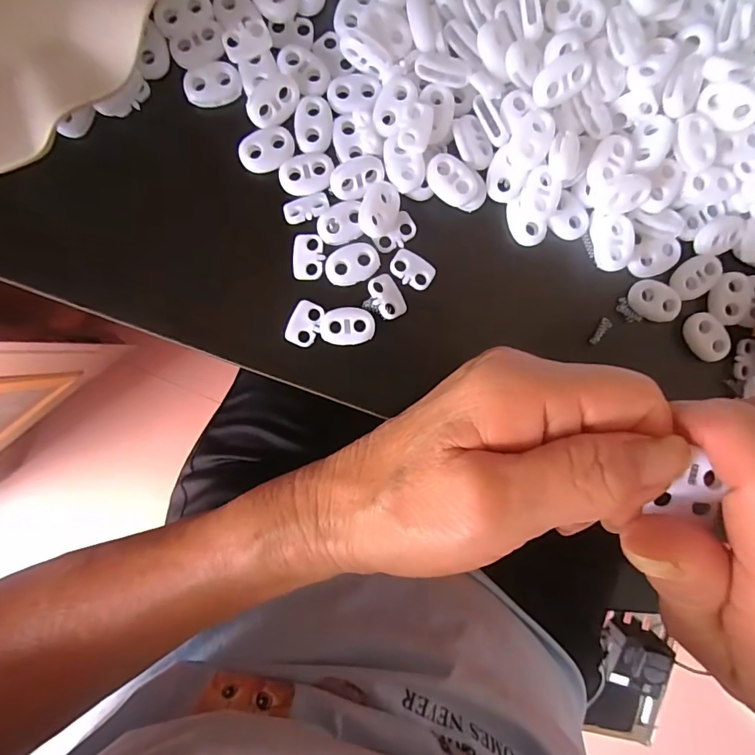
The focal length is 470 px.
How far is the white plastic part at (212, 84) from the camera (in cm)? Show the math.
Edges: (182, 84), (242, 84)
Actual span ≈ 2.4 cm
Span in pixels = 242 - 182 = 60 px
Depth = focal length * actual span / span in pixels = 470 * 2.4 / 60 = 18.8 cm
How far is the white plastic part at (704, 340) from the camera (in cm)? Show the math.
Edges: (706, 312), (706, 362)
Actual span ≈ 2.2 cm
Span in pixels = 362 - 312 = 50 px
Depth = focal length * actual span / span in pixels = 470 * 2.2 / 50 = 20.7 cm
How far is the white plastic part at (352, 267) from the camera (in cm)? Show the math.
Edges: (325, 264), (380, 264)
Actual span ≈ 2.3 cm
Span in pixels = 380 - 325 = 55 px
Depth = focal length * actual span / span in pixels = 470 * 2.3 / 55 = 19.7 cm
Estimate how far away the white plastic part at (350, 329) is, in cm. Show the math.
Edges: (319, 325), (375, 325)
Actual span ≈ 2.4 cm
Span in pixels = 375 - 319 = 56 px
Depth = focal length * actual span / span in pixels = 470 * 2.4 / 56 = 20.1 cm
